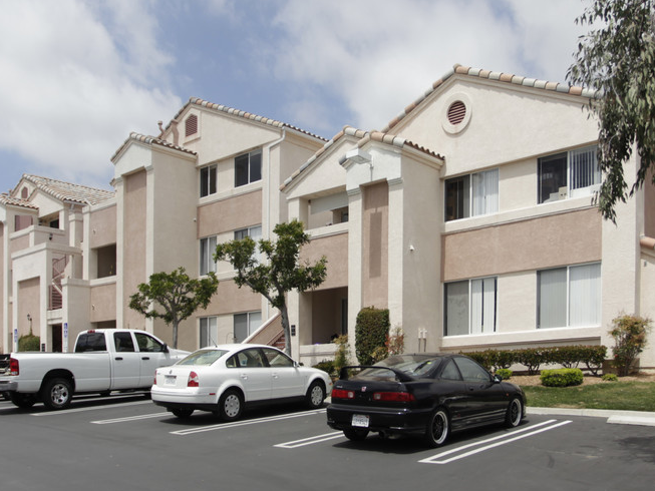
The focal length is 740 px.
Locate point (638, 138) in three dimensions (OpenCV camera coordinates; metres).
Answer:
(4.02, -1.38, 9.65)

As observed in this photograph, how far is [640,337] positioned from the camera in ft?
61.4

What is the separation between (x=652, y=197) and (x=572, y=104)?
3.48m

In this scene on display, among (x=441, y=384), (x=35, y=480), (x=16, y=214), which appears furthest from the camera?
(x=16, y=214)

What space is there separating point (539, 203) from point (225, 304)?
13.4 meters

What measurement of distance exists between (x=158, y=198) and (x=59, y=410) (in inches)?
568

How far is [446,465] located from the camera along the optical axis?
9.84 m

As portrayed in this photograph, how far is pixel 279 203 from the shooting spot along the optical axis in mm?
27845

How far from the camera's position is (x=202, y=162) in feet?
104

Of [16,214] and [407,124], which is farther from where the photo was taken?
[16,214]

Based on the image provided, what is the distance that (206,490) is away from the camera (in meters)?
8.36

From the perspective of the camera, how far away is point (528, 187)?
2151cm

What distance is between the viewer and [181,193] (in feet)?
103

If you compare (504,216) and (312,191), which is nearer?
(504,216)

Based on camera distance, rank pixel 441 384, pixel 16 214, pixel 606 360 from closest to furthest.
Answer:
pixel 441 384 → pixel 606 360 → pixel 16 214

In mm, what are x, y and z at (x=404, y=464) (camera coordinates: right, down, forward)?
(1049, 2984, 9933)

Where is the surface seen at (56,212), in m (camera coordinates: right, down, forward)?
(-14.87, -1.78, 40.26)

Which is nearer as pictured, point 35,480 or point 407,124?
point 35,480

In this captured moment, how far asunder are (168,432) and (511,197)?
1292 cm

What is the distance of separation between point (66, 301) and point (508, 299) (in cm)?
2100

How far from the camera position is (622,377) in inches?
746

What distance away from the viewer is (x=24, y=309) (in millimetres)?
37508

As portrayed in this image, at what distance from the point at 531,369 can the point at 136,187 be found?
19134 millimetres
